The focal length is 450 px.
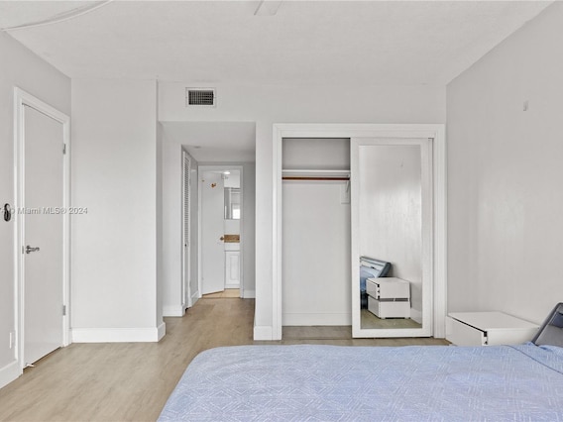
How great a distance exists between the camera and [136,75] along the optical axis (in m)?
4.36

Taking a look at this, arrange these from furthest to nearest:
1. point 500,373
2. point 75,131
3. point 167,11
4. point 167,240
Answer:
point 167,240
point 75,131
point 167,11
point 500,373

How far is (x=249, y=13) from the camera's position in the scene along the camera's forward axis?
3.06m

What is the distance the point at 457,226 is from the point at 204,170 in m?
4.14

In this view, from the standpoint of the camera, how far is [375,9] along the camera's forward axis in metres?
3.00

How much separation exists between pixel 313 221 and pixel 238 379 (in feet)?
11.1

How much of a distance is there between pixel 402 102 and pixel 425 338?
7.94 feet

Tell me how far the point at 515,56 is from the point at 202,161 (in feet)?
15.7

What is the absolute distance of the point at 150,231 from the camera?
4.52 meters

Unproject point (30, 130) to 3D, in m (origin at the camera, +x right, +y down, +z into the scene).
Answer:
(-2.04, -0.66, 3.67)

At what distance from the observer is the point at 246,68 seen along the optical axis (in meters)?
4.19

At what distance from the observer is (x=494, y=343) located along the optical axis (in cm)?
290

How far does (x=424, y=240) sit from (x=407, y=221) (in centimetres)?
26

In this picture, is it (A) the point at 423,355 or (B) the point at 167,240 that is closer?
(A) the point at 423,355

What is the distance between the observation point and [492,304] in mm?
3614

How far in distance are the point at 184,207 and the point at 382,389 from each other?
4.57 m

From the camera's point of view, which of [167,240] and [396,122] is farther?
[167,240]

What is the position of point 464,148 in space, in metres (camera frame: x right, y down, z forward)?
(1.69, -0.58, 4.21)

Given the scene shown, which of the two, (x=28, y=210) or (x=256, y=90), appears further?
(x=256, y=90)

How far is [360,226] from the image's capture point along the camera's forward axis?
15.4 feet

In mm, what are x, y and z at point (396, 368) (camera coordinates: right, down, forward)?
(530, 721, 2091)

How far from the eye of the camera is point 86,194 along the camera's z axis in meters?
4.47

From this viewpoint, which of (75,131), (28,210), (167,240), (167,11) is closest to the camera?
(167,11)
